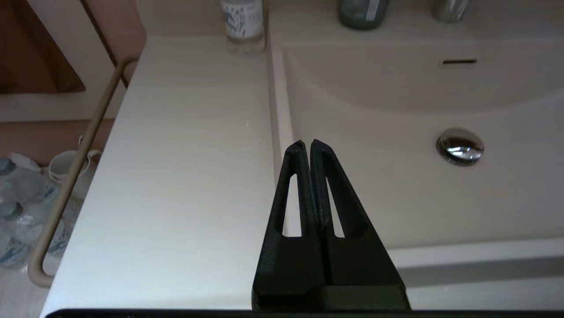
Am I right that the surface at (120, 35) is closer to the camera than the surface at (154, 233), or not? True or false?
Answer:
false
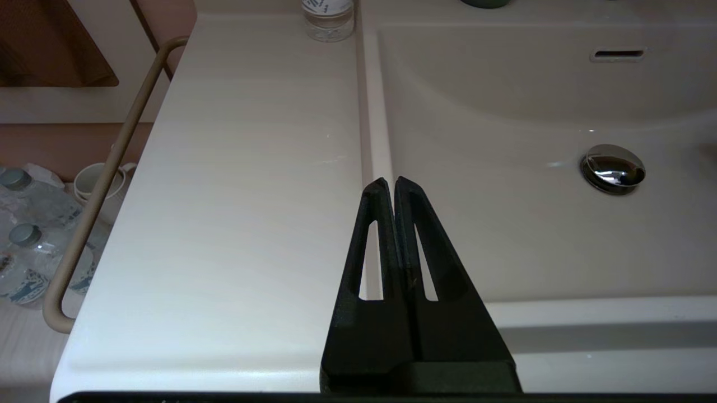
Am I right that the surface at (124, 318) is closer to the camera than the counter at pixel (236, 168), or not? True or false?
Answer:
true
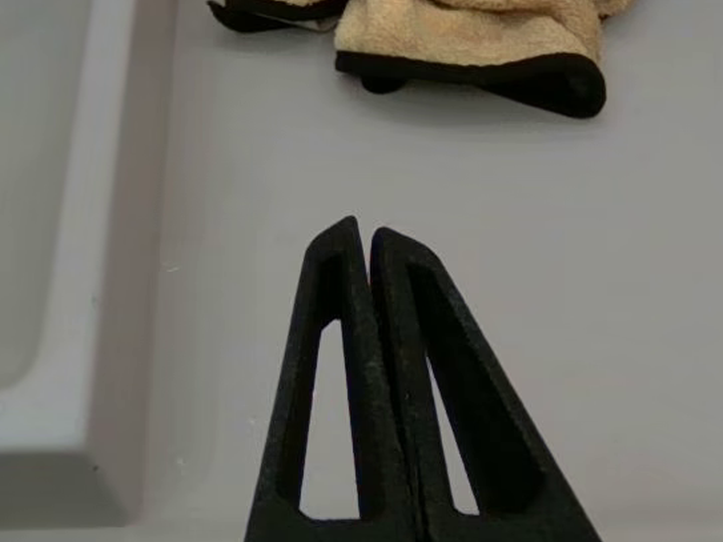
Am I right that the surface at (71, 464) is closer to the camera than the surface at (537, 5), or not? True or false?
Answer:
true
